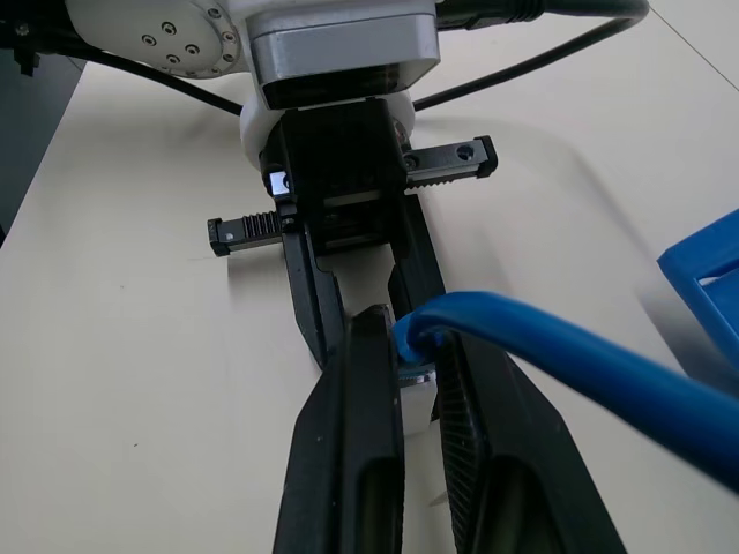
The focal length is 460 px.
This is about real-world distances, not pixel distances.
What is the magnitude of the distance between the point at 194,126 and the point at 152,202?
0.172 feet

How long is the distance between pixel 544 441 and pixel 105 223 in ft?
0.67

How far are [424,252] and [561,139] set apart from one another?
14.0cm

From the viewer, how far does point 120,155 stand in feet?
0.74

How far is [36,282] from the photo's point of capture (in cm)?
18.7

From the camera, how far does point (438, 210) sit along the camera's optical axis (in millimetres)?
203

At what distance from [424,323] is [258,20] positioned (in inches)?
2.66

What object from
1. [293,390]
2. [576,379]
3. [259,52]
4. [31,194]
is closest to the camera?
[576,379]

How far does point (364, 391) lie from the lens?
6.8cm

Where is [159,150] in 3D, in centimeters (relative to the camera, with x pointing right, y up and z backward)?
(-10.2, 6.3, -22.7)

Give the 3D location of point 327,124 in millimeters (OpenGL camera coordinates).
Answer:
(-11, 45, -134)

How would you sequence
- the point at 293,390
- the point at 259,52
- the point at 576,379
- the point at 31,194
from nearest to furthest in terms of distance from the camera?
1. the point at 576,379
2. the point at 259,52
3. the point at 293,390
4. the point at 31,194

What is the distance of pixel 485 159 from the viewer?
15.4 cm

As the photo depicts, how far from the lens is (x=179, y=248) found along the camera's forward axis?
193 millimetres

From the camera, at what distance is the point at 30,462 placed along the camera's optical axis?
149mm

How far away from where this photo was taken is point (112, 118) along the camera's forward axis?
241 millimetres

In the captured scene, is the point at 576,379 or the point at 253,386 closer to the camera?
the point at 576,379

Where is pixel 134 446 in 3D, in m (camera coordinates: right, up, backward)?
(-0.077, -0.057, -0.151)

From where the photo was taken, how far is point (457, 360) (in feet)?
0.24

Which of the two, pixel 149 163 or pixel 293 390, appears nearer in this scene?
pixel 293 390

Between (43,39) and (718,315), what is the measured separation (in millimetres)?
268

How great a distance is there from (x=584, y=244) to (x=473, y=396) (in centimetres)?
15.7

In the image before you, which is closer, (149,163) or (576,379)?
(576,379)
